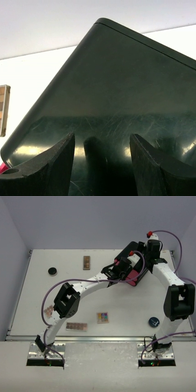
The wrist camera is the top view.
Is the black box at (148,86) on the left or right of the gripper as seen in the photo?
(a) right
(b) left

a

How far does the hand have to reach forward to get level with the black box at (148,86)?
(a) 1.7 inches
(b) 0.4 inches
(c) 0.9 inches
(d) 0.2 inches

a

